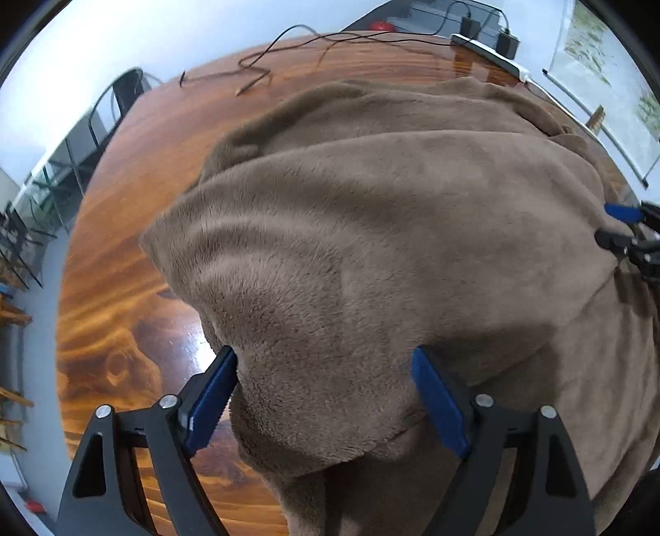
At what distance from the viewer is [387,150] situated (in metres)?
0.13

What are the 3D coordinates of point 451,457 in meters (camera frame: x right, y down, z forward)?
(0.067, 0.093, 0.098)

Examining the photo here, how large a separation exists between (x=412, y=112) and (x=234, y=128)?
15.9cm

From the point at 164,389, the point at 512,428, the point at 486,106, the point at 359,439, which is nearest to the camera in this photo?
the point at 512,428

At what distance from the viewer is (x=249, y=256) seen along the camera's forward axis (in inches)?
4.21

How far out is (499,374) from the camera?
11.0 cm

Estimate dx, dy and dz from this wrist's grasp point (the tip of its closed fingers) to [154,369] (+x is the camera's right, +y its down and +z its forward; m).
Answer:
(-0.119, 0.026, 0.010)

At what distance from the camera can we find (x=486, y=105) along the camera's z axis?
7.60 inches

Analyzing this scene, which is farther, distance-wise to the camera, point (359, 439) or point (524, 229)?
point (524, 229)

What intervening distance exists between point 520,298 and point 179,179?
28.8 cm

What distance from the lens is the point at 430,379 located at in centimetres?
8.5

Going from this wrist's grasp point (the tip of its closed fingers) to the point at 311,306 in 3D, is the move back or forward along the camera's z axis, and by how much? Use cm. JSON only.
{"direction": "back", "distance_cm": 2.9}

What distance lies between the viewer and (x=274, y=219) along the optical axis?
0.372 feet

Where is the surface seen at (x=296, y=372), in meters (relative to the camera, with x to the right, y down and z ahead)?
(-0.011, 0.036, 0.096)

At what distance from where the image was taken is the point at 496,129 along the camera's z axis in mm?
183

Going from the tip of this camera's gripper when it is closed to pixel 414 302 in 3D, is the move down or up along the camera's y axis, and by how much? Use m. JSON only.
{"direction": "up", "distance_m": 0.026}

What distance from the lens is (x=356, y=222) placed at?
0.12 meters

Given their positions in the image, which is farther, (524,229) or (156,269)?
(156,269)

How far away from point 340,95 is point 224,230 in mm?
179

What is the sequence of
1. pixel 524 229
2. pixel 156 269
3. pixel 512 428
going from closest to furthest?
pixel 512 428, pixel 524 229, pixel 156 269

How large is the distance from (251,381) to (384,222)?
0.304 feet

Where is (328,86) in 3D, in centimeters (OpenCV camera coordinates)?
(0.4, -18.3, 18.7)

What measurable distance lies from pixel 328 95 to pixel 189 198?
0.16 meters

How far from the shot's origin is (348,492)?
0.323 ft

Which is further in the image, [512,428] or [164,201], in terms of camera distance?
[164,201]

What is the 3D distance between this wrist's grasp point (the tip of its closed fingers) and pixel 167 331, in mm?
111

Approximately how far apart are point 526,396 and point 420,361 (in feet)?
0.29
